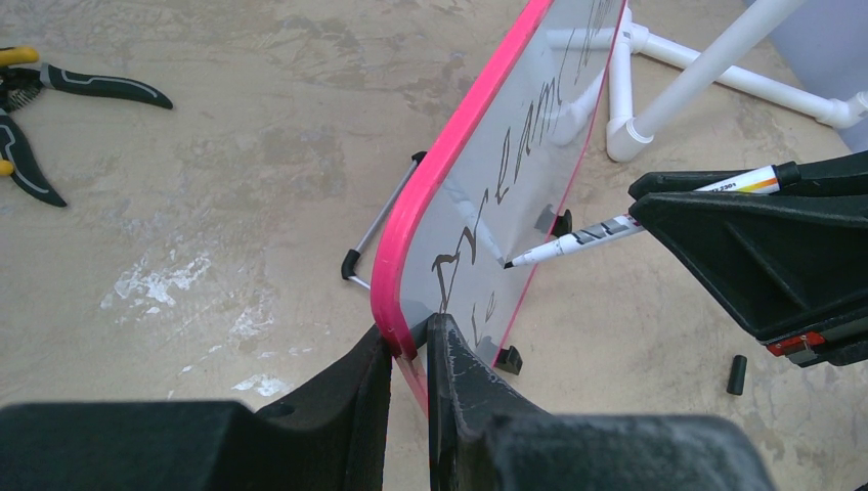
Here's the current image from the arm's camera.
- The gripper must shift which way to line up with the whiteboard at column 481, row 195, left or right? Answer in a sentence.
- I'd say right.
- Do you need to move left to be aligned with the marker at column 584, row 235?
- Nope.
